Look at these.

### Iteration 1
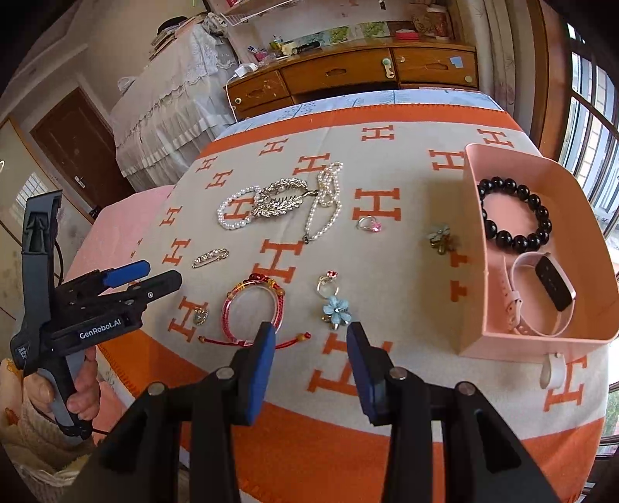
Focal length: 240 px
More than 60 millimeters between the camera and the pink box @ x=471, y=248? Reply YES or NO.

YES

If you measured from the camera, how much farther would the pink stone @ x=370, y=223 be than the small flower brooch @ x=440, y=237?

by 45 millimeters

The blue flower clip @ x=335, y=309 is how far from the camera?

161 millimeters, roughly.

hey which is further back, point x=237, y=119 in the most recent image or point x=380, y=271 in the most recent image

That's point x=237, y=119 in the most recent image.


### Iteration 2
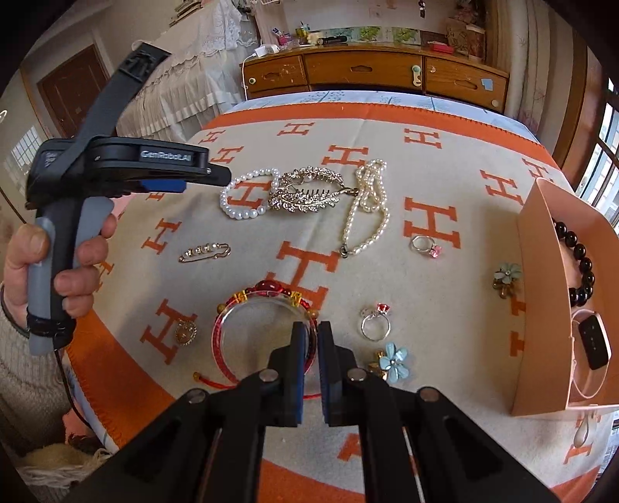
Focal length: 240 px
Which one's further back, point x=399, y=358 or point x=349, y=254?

Probably point x=349, y=254.


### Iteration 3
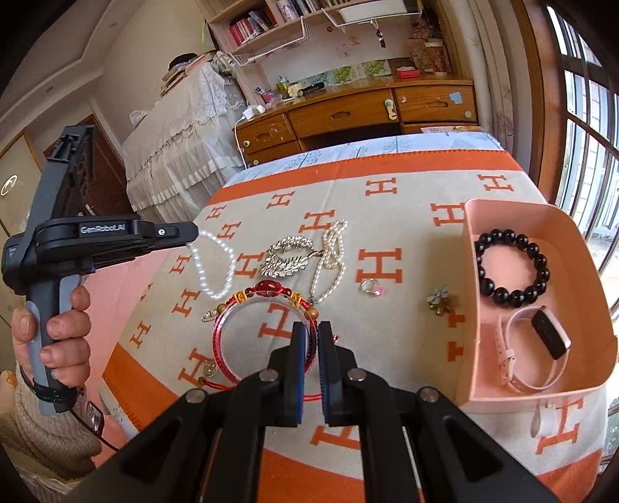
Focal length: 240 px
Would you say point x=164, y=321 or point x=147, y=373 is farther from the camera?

Point x=164, y=321, I'd say.

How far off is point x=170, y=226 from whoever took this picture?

Close to 177 millimeters.


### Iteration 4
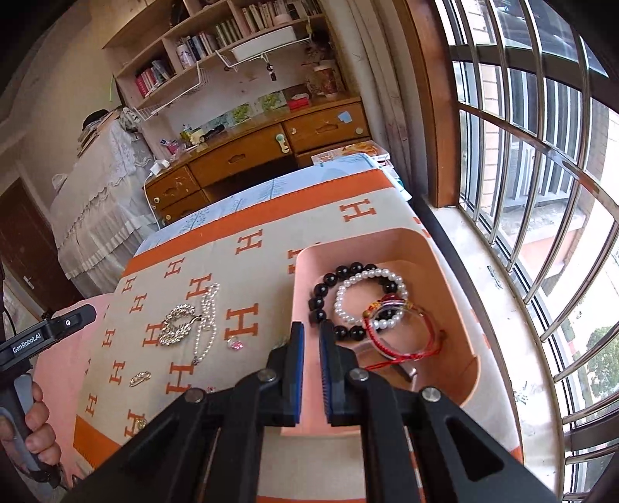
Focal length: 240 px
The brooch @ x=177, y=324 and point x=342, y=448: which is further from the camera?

I'd go with the brooch @ x=177, y=324.

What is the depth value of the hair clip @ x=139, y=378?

Estimated at 245 millimeters.

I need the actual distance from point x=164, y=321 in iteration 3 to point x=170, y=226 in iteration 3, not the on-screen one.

Estimated: 195 millimeters.

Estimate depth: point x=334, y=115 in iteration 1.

I'd say 363 millimeters.

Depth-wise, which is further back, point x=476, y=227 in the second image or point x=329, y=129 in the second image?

I'd go with point x=329, y=129 in the second image.

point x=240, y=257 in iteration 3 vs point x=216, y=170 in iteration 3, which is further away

Point x=216, y=170 in iteration 3, it's more distant.

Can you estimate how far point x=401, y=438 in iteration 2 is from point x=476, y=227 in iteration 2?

173 millimeters

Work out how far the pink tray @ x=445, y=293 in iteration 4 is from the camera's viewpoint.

Roughly 167 millimeters.

